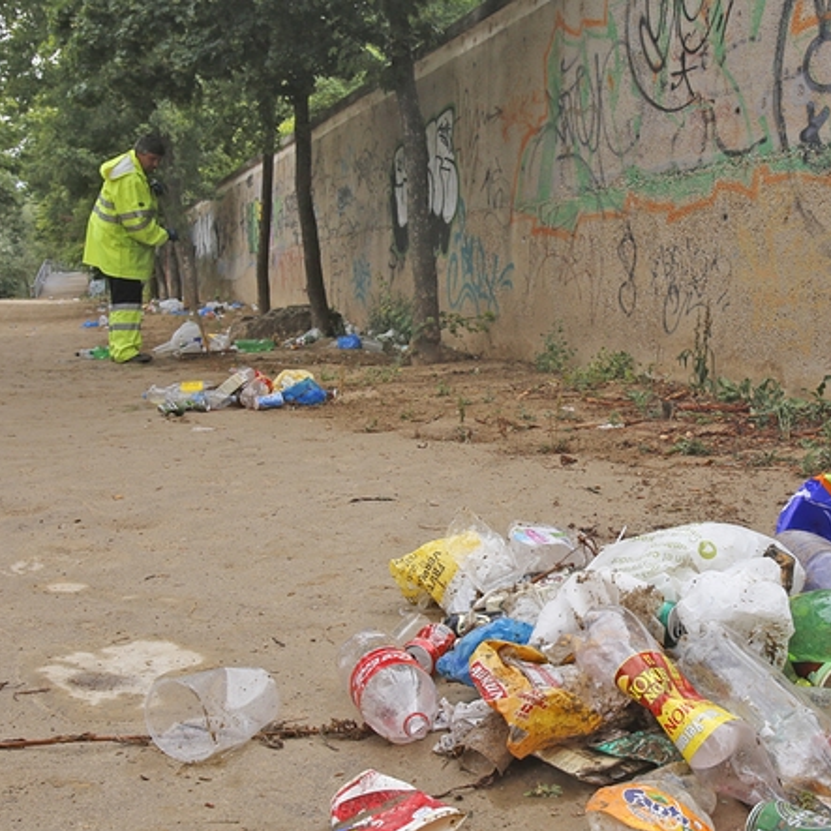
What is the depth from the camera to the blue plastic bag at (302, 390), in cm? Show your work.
Opposite edges: (282, 396), (326, 390)
True span parallel to the image plane ≈ 31.0 cm
Span in pixels = √((326 - 282)² + (396 - 390)²) = 44 px
Focal length ≈ 1020 px
Depth = focal length × true span / span in pixels = 1020 × 31.0 / 44 = 718.6 cm
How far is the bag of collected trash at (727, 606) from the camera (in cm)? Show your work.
Opposite edges: (674, 612), (791, 613)
True span parallel to the image plane ≈ 27.7 cm
Span in pixels = √((791 - 674)² + (613 - 612)²) = 117 px
Depth = focal length × true span / span in pixels = 1020 × 27.7 / 117 = 241.5 cm
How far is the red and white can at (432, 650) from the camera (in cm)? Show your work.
Opposite edges: (418, 664), (453, 630)
True span parallel to the image plane ≈ 12.7 cm
Span in pixels = √((453 - 418)² + (664 - 630)²) = 49 px
Depth = focal length × true span / span in pixels = 1020 × 12.7 / 49 = 264.4 cm
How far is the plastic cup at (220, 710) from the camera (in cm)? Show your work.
Opposite edges: (145, 724), (281, 701)
True span parallel to the image plane ≈ 32.4 cm
Span in pixels = √((281 - 145)² + (724 - 701)²) = 138 px
Depth = focal length × true span / span in pixels = 1020 × 32.4 / 138 = 239.5 cm
